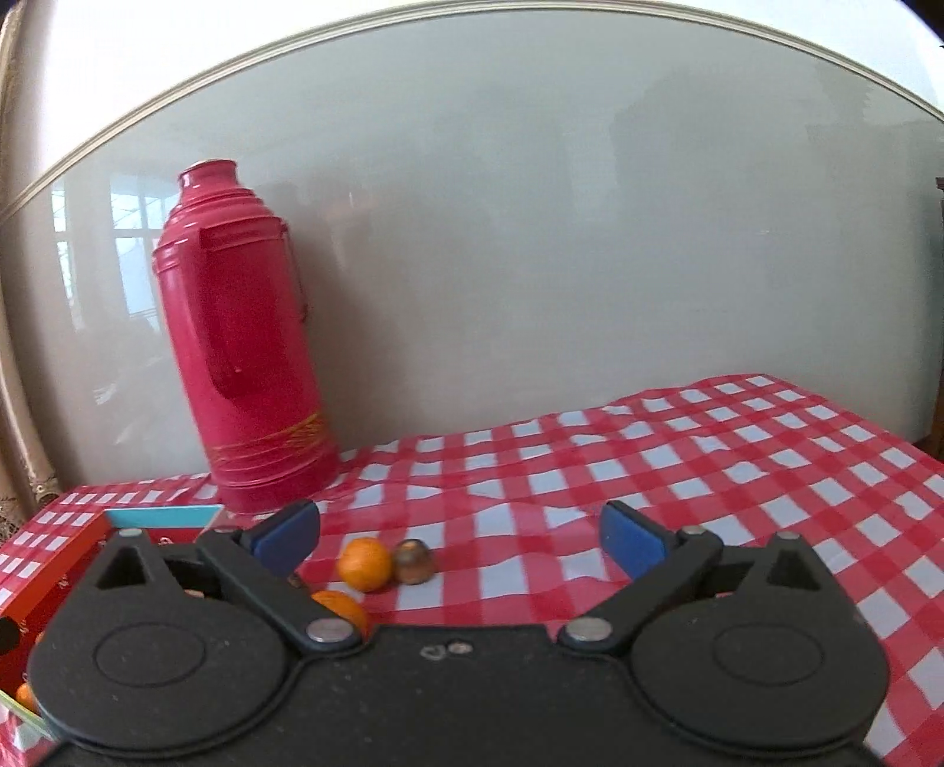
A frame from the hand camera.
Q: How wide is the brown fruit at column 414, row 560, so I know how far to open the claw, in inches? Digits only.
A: 1.1
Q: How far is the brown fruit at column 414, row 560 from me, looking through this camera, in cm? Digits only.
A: 27.7
